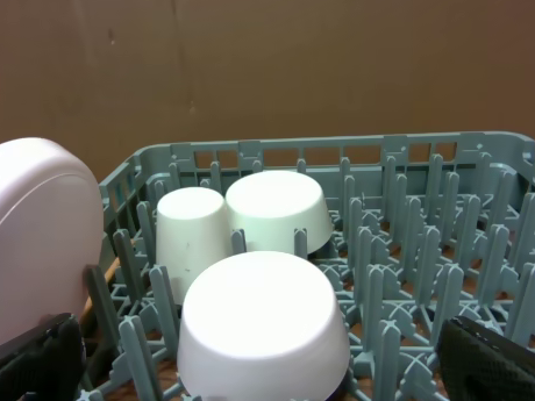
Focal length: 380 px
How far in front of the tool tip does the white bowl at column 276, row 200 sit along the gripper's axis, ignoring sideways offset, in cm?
25.4 centimeters.
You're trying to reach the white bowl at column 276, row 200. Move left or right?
Right.
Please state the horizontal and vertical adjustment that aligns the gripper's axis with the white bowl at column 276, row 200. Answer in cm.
1.3 centimeters to the right, 8.1 centimeters down.
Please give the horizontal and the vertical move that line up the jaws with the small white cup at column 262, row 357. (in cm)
0.0 centimeters to the right, 9.0 centimeters down.
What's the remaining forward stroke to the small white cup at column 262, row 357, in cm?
7.5 centimeters.
